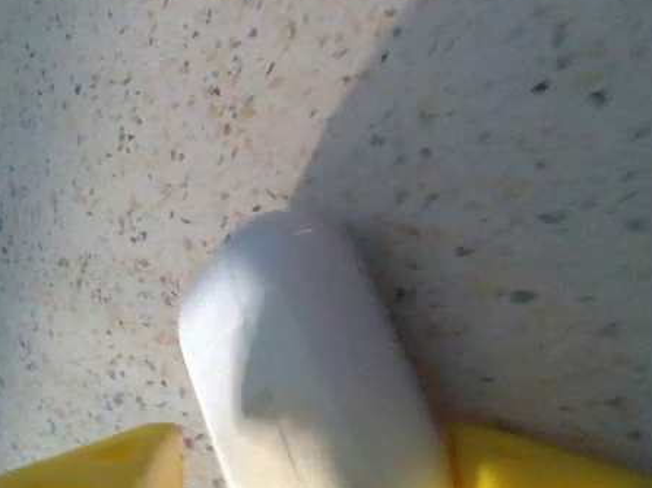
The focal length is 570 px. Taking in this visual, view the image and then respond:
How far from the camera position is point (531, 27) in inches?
3.51

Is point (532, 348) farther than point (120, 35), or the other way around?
point (120, 35)

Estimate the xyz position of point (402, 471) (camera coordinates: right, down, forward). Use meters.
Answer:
(0.011, 0.033, 0.083)

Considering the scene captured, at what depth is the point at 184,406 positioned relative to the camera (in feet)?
0.446

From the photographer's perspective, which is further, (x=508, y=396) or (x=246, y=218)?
(x=246, y=218)

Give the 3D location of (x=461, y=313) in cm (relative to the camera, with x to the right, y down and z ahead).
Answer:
(2.2, 1.1, 9.5)

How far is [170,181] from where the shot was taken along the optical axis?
5.48 inches

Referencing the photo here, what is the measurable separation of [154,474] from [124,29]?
0.119m

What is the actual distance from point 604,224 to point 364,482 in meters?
0.050

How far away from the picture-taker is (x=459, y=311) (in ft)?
0.314

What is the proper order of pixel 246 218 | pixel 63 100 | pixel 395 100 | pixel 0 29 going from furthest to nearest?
pixel 0 29, pixel 63 100, pixel 246 218, pixel 395 100

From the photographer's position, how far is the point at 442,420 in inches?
3.83

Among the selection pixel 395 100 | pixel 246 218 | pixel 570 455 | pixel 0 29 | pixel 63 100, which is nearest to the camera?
pixel 570 455

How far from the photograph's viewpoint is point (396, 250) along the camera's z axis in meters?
0.103

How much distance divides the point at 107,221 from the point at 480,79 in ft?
0.350

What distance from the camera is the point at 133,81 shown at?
5.84 inches

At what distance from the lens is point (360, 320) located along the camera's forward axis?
0.294ft

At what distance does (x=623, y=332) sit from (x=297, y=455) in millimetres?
50

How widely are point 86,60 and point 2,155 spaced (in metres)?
0.057

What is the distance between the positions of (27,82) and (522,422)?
178 millimetres

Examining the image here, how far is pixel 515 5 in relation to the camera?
0.297 feet

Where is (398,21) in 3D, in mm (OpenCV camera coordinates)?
(13, -40, 102)
